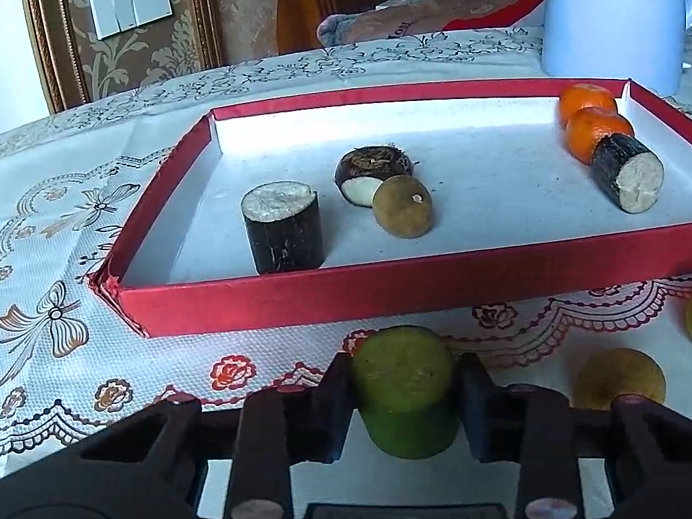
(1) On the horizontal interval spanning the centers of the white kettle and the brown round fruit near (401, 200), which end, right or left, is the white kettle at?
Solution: Right.
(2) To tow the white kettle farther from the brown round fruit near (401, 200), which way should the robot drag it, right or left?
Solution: Right.
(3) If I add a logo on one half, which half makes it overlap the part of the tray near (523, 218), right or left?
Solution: Right.
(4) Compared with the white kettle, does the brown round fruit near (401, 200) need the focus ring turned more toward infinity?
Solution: No.
